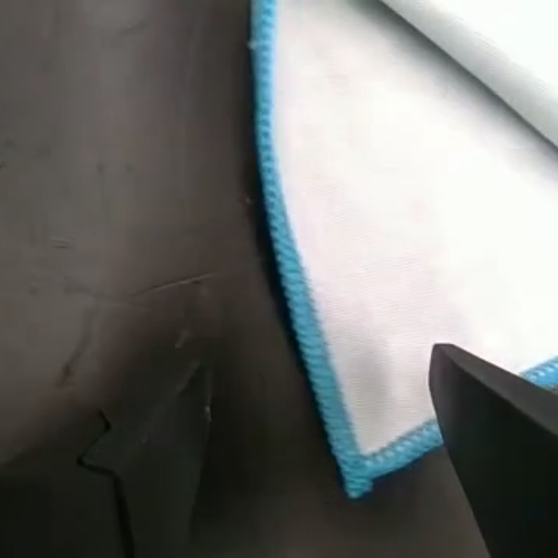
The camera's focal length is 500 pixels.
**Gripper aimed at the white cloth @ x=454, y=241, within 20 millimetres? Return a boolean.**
false

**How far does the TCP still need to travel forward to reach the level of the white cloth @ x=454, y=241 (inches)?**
Around 0.7 inches forward.

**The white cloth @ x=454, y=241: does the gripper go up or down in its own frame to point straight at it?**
Go up.

